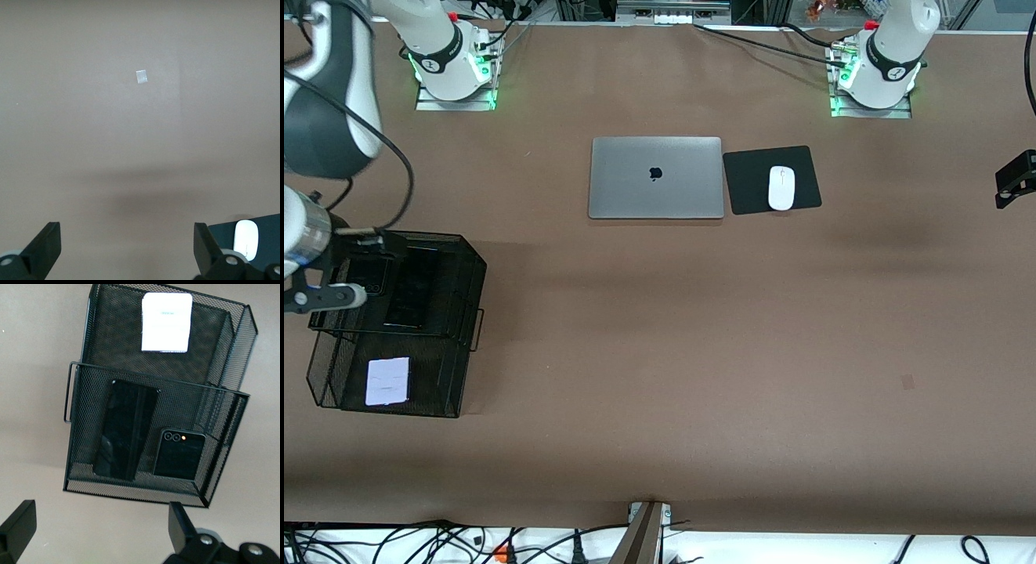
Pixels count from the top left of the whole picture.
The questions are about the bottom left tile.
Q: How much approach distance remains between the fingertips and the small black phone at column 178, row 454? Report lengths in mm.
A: Estimated 197 millimetres.
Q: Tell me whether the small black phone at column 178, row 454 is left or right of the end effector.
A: Pretty sure it's right.
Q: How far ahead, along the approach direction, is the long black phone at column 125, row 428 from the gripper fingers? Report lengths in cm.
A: The long black phone at column 125, row 428: 18.6 centimetres.
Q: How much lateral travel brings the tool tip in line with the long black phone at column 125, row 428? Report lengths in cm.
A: About 2.2 centimetres to the right.
